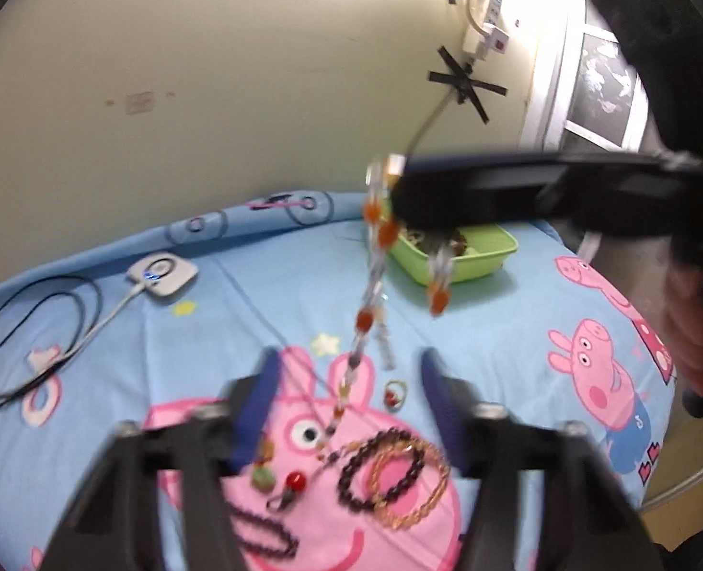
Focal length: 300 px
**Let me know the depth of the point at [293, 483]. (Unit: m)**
0.162 m.

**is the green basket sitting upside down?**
no, it's upright

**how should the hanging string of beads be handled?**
gently, without yanking, so it doesn't snap or snag

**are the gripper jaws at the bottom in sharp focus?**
no, they're blurry

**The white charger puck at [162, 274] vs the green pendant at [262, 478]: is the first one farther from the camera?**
Yes.

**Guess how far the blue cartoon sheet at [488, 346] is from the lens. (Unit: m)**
0.285 m.

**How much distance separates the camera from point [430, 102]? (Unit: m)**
0.418 m.

